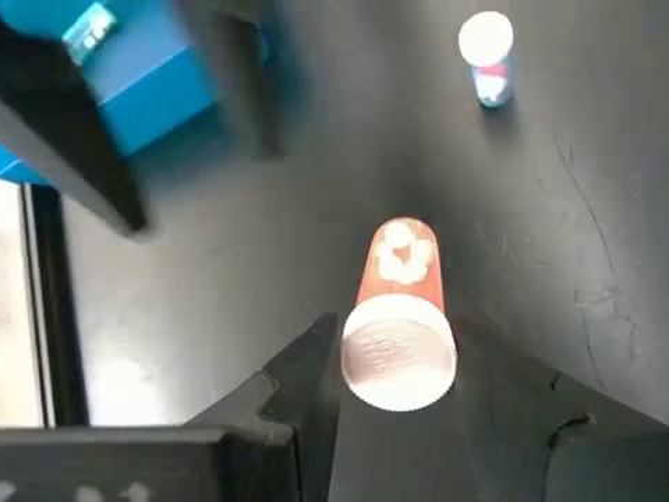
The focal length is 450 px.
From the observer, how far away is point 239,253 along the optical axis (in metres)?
0.344

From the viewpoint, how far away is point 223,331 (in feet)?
1.114

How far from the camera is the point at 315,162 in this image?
32.9 cm

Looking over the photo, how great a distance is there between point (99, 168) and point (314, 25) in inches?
10.31

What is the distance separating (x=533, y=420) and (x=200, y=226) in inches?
13.02

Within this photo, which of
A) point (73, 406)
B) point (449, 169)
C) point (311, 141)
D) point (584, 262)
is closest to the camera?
point (584, 262)

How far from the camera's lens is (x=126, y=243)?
392mm

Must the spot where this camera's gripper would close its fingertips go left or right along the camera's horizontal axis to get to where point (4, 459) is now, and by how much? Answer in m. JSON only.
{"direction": "left", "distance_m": 0.041}

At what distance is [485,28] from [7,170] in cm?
36.9

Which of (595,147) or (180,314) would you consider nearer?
(595,147)

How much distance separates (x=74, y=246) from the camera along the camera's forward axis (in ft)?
1.368

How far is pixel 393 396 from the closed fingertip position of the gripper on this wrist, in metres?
0.015

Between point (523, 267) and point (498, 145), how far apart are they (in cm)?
7.7

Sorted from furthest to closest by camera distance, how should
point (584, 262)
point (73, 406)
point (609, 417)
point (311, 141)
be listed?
point (73, 406) > point (311, 141) > point (584, 262) > point (609, 417)

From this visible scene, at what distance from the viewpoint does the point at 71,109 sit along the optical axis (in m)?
0.138

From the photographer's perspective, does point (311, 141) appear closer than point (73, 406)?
Yes

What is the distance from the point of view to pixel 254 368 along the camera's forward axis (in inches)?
12.78

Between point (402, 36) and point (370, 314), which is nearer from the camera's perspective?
point (370, 314)

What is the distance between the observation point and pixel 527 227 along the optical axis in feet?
0.866

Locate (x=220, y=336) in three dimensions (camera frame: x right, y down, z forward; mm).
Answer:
(-84, 64, 339)

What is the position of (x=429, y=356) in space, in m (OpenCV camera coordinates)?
(0.021, 0.023, 0.097)

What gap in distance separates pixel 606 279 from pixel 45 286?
17.44 inches

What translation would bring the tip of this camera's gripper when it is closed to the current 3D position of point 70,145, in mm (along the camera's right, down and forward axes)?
(-90, -50, 22)

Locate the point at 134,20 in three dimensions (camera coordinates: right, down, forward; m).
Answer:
(-0.186, -0.214, 0.427)

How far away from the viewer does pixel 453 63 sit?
29.7 centimetres

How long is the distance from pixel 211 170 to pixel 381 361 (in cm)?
30.1

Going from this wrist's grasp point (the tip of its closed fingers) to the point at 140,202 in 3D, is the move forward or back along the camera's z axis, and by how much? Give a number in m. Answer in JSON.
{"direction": "forward", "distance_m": 0.035}
